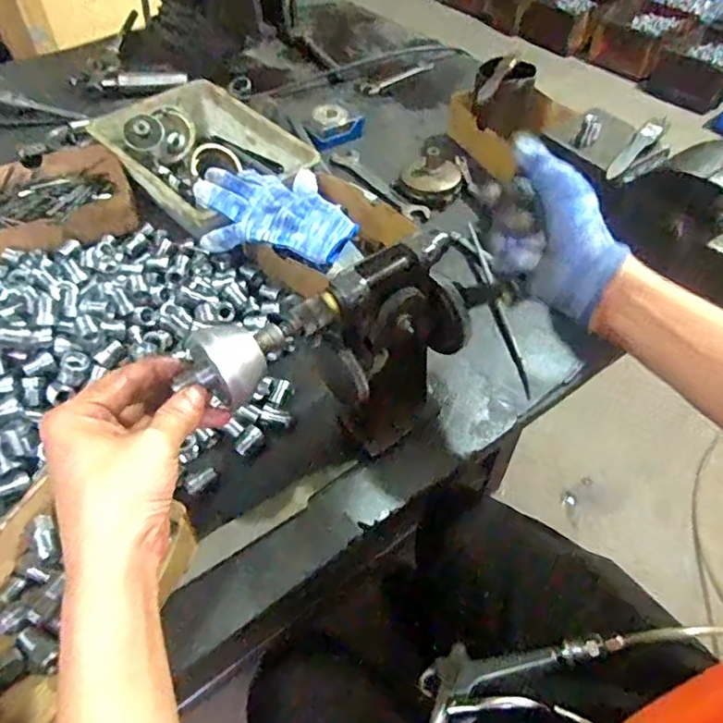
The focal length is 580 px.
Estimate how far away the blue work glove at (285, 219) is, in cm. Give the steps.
Endpoints: (195, 202), (358, 227)
Real size ≈ 17.6 cm
Apparent size = √((358 − 195)² + (227 − 202)²) = 165 px
Depth = focal length × real size / apparent size = 580 × 17.6 / 165 = 61.9 cm
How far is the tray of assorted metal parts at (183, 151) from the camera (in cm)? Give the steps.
Endpoints: (86, 128), (319, 159)
Real size ≈ 28.3 cm
Apparent size = √((319 − 86)² + (159 − 128)²) = 235 px
Depth = focal length × real size / apparent size = 580 × 28.3 / 235 = 69.8 cm
